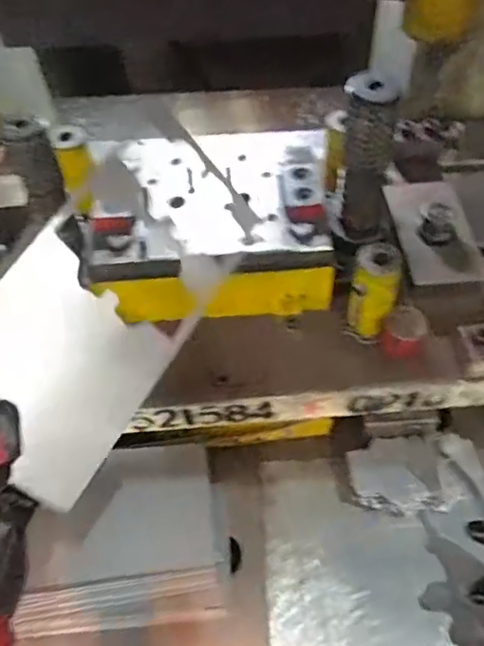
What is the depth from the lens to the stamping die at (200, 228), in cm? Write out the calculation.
Edges: (86, 256), (334, 256)
True size parallel to the image plane ≈ 25.5 cm
Apparent size = 334 − 86 = 248 px
Focal length ≈ 570 px
Distance = focal length × true size / apparent size = 570 × 25.5 / 248 = 58.6 cm
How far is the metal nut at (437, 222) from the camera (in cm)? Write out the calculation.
Edges: (438, 202), (438, 247)
True size parallel to the image plane ≈ 4.8 cm
Apparent size = 247 − 202 = 45 px
Distance = focal length × true size / apparent size = 570 × 4.8 / 45 = 60.8 cm
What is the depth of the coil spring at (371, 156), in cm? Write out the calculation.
Edges: (373, 70), (361, 243)
True size parallel to the image plane ≈ 16.3 cm
Apparent size = √((373 − 361)² + (243 − 70)²) = 173 px
Distance = focal length × true size / apparent size = 570 × 16.3 / 173 = 53.7 cm
